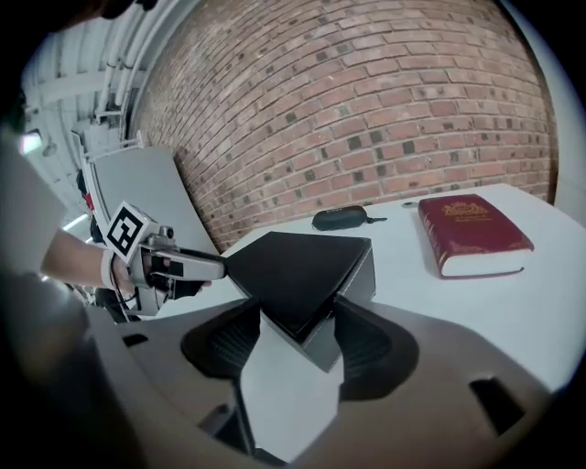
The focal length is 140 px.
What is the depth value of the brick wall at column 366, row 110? Approximately 34.2 cm.
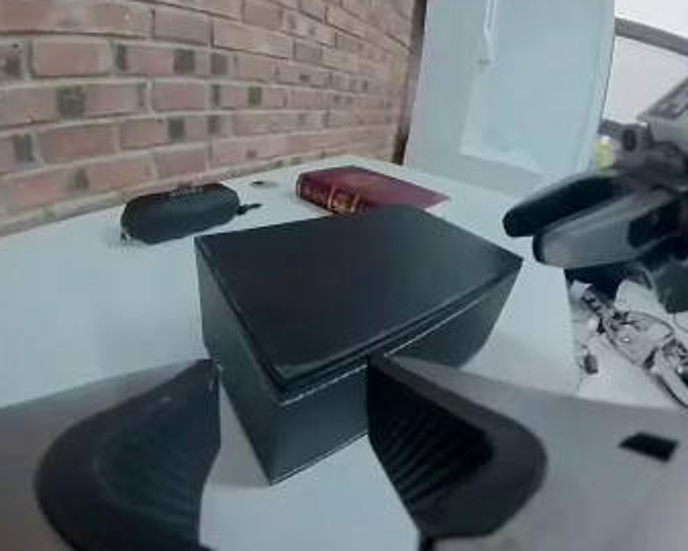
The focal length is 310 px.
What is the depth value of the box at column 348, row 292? Approximately 16.2 cm.
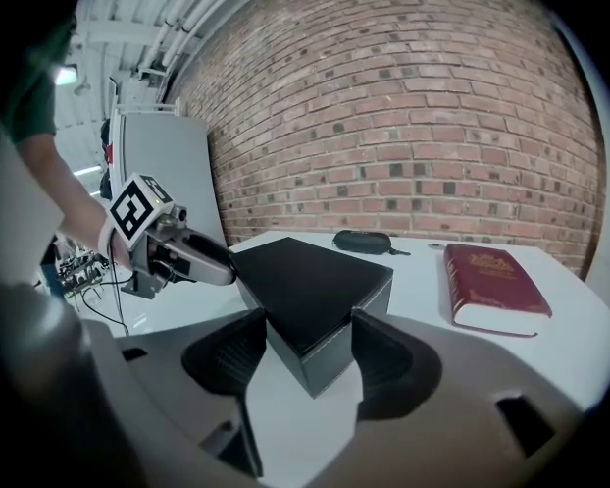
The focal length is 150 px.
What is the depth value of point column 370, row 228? Approximately 52.6 cm.
